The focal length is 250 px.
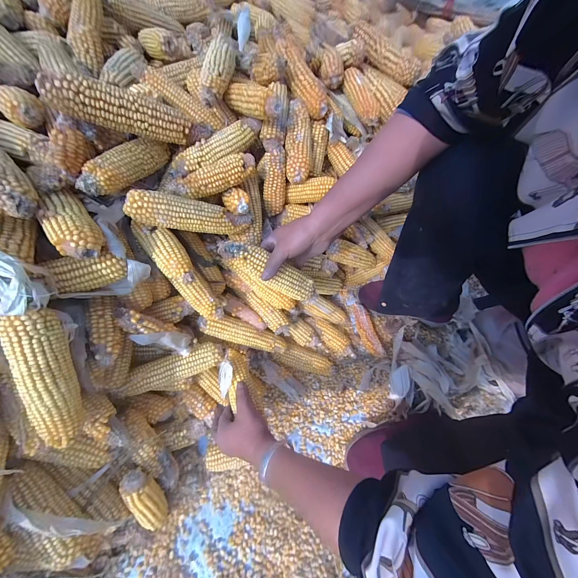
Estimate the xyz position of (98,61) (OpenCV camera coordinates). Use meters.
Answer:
(-0.325, -0.386, 0.421)

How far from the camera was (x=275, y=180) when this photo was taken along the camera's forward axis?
468 millimetres

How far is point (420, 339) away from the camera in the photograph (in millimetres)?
663

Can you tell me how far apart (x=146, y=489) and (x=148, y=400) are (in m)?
0.137

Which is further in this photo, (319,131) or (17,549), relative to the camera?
(319,131)

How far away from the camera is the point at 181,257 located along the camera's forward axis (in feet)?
1.216

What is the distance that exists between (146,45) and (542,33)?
0.607 metres

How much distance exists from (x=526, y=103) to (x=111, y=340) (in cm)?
54.1

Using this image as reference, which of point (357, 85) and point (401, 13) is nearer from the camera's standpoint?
point (357, 85)

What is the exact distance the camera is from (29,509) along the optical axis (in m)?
0.309

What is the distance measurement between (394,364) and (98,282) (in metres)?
0.602

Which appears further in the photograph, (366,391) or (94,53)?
(366,391)

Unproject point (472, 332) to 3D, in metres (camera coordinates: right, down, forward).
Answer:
(0.450, 0.107, 0.605)

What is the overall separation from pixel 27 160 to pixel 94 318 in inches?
9.03

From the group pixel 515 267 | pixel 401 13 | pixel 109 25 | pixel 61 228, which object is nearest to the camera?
pixel 61 228

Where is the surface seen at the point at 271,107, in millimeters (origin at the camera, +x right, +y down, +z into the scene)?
(-28, -290, 394)

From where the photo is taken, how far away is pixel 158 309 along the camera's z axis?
0.441m

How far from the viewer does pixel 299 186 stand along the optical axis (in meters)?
0.493

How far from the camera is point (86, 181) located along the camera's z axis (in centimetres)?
31.8

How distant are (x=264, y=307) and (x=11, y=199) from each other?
0.383 m

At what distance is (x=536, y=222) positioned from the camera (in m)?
0.229

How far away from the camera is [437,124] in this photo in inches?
11.54

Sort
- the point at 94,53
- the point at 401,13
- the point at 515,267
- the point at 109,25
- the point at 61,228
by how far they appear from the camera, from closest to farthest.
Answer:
the point at 61,228 < the point at 515,267 < the point at 94,53 < the point at 109,25 < the point at 401,13
